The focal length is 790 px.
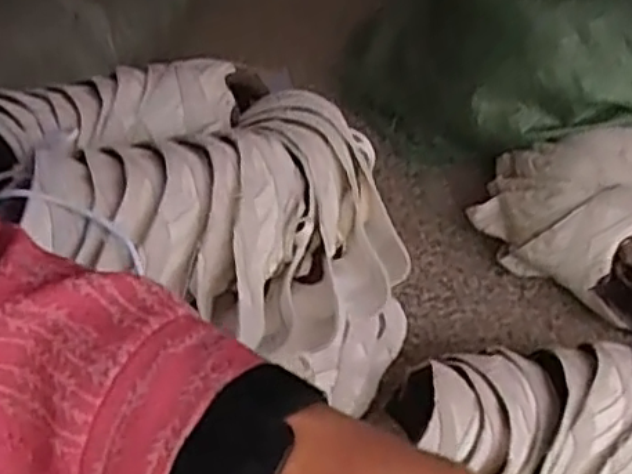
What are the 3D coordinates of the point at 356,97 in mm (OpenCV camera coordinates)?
(64, -223, 1268)

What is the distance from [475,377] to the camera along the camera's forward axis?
2.446 feet

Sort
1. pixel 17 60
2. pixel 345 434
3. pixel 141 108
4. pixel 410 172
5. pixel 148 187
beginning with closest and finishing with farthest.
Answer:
pixel 345 434 → pixel 148 187 → pixel 141 108 → pixel 17 60 → pixel 410 172

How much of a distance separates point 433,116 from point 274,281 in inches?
26.51

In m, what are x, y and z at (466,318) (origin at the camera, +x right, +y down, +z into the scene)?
(0.188, 0.102, 0.990)

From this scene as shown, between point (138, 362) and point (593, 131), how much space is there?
0.92 m

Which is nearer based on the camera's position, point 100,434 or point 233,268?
point 100,434

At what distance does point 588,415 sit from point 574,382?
3.4 cm

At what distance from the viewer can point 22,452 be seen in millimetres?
242

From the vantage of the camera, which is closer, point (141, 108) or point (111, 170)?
point (111, 170)

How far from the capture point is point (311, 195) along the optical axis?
66.4 centimetres

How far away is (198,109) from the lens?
2.348 ft

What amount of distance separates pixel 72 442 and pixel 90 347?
2.8cm

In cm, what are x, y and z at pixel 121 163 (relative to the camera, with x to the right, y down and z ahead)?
(-14.4, -5.4, 57.8)

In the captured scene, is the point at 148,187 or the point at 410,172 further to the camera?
the point at 410,172

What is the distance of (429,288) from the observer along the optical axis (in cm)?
101.3

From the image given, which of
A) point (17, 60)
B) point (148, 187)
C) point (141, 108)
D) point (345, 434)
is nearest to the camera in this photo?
point (345, 434)

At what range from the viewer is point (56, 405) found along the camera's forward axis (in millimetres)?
231

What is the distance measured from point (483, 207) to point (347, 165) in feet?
1.28

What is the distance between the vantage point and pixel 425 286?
1.01m

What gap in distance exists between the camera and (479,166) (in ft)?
3.77

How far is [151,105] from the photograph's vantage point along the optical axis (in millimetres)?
720

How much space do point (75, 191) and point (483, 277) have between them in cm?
62.5
